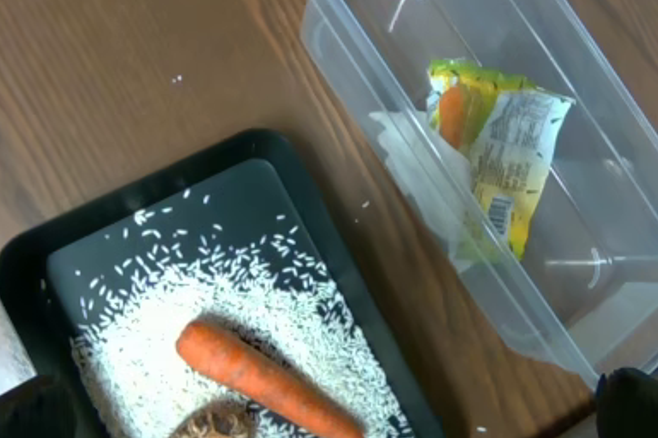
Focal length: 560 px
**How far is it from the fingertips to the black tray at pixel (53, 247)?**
30.1 centimeters

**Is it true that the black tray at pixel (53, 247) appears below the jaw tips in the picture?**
No

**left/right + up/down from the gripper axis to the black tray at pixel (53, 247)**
Left 17.4 centimeters, down 10.2 centimeters

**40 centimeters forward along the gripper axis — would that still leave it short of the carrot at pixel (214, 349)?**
No

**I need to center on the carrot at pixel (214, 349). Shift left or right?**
Left

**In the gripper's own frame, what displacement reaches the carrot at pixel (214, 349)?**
Left 7.3 centimeters, down 15.2 centimeters, forward 18.9 centimeters

